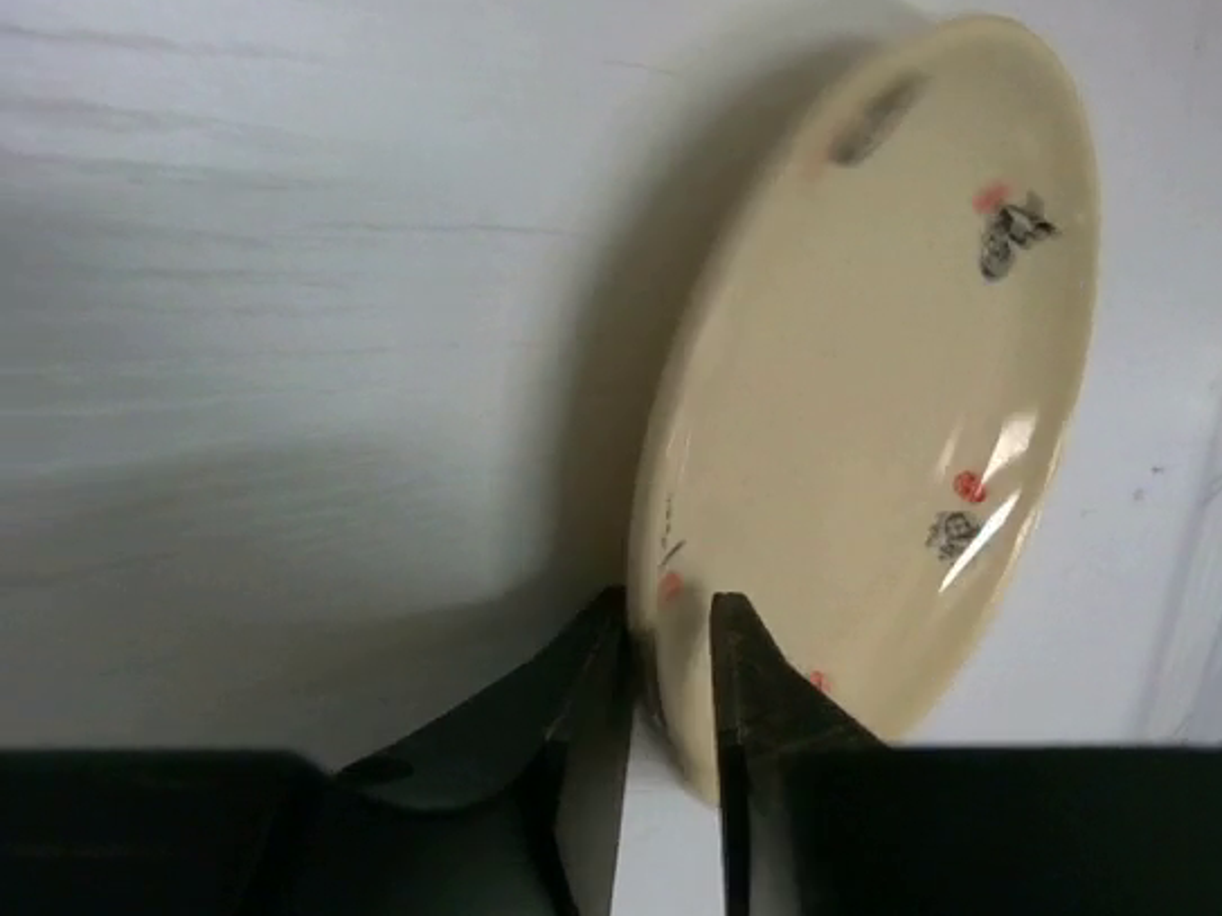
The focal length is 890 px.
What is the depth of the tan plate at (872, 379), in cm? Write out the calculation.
Physical size ≈ 14.9 cm
Edges: (712, 797), (1013, 23)
Size in pixels = sqrt((1013 - 712)^2 + (797 - 23)^2) = 830 px
Distance from the camera = focal length * physical size / size in pixels = 890 * 14.9 / 830 = 16.0 cm
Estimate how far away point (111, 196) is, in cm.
8.2
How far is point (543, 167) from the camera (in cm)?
11.4
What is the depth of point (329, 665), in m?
0.114
